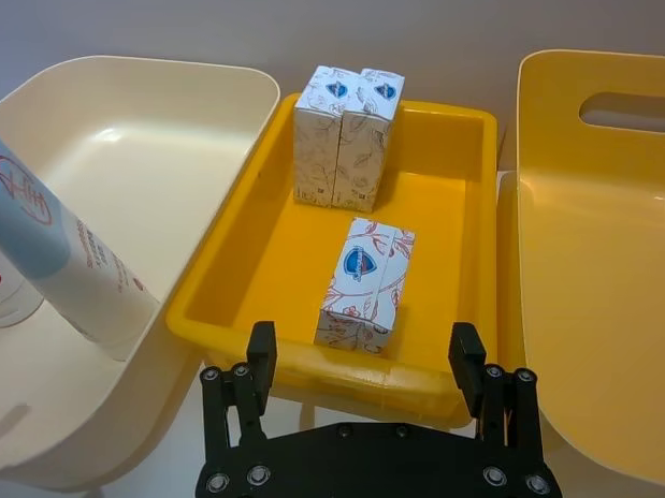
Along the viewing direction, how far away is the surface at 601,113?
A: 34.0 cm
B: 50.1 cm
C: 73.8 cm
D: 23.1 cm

A: 34.0 cm

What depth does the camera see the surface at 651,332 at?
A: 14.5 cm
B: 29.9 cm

B: 29.9 cm

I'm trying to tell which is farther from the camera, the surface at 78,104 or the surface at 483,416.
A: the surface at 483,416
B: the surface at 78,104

B: the surface at 78,104

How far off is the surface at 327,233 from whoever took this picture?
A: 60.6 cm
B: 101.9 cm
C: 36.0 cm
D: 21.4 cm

C: 36.0 cm

